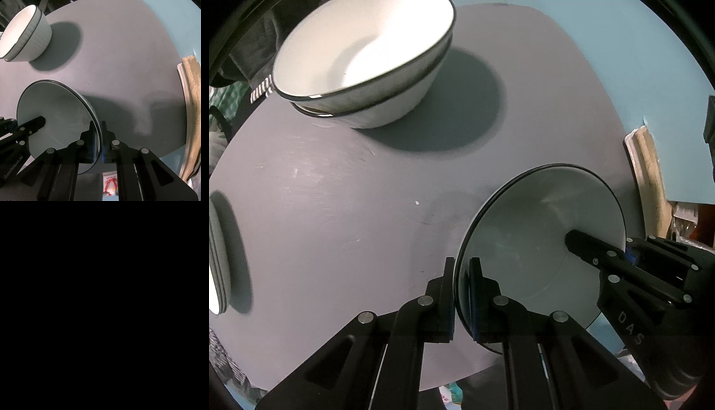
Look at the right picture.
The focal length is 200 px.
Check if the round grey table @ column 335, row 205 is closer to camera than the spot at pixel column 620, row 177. Yep.
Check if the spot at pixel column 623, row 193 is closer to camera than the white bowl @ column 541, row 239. Nope.
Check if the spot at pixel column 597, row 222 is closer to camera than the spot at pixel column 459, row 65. Yep.
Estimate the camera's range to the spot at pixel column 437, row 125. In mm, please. Roughly 136 mm.
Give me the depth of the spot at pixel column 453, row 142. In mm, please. Roughly 138 mm.
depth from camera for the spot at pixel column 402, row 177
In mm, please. Roughly 134 mm.
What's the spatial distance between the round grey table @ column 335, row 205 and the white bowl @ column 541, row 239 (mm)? Roughly 158 mm.
